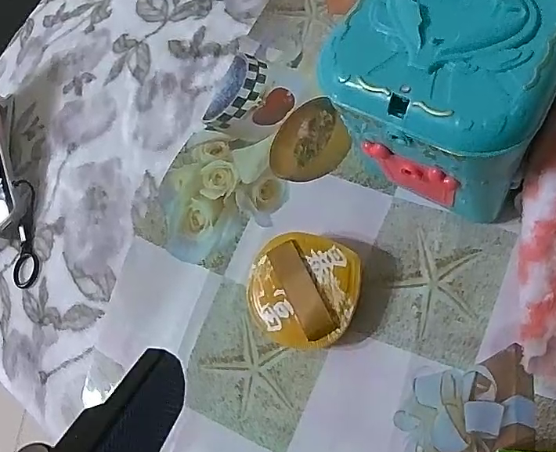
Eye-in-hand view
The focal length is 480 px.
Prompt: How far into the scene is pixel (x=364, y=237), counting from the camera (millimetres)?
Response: 222

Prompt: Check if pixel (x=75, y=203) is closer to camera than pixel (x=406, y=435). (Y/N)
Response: N

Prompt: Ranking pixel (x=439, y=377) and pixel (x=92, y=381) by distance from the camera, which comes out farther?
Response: pixel (x=92, y=381)

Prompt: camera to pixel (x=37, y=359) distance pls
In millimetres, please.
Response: 273

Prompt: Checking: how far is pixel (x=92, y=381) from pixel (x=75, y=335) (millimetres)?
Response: 32

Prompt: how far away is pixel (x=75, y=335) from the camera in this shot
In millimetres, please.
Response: 266

